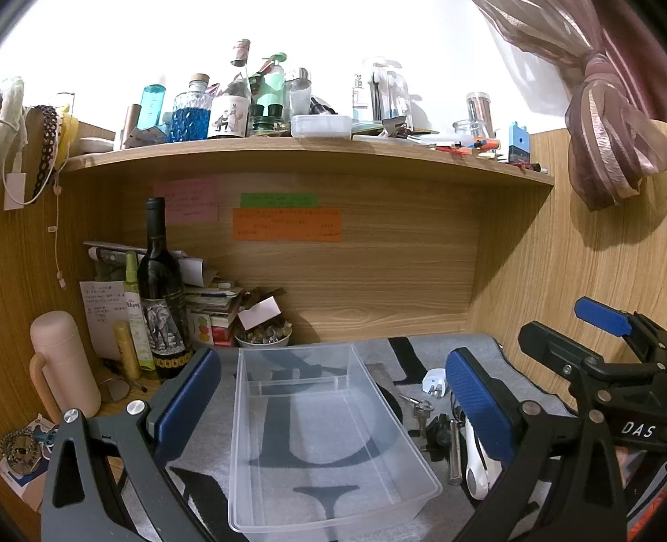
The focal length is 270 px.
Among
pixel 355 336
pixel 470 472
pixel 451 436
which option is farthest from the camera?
pixel 355 336

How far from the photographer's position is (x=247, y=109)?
11.37 inches

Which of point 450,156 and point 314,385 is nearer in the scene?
point 450,156

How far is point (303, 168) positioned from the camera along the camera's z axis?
1.368ft

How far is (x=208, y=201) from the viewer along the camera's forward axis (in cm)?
46.5

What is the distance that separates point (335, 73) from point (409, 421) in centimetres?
63.1

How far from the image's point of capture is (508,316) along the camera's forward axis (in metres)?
0.442

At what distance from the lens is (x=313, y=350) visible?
0.365 metres

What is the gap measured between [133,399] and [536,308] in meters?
0.677

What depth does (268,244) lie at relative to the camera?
1.645 ft

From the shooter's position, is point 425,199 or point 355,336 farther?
point 355,336

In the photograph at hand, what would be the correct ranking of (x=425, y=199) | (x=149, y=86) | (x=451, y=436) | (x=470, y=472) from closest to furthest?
(x=470, y=472), (x=451, y=436), (x=149, y=86), (x=425, y=199)

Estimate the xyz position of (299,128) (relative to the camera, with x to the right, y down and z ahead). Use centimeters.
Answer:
(-3.4, -14.5, 24.6)

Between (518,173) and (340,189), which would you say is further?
(340,189)

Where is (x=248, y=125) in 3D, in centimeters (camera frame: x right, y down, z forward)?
(-11.5, -19.8, 31.6)

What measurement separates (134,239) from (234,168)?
11.11 inches

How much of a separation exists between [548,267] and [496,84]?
458 millimetres

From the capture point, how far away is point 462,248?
549 mm

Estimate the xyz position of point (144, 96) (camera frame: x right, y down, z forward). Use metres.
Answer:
(-0.310, -0.289, 0.291)

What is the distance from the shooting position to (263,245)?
500mm

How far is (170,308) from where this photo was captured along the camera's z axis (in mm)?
315

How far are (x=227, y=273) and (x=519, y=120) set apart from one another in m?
0.712

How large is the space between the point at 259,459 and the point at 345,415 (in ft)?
0.431
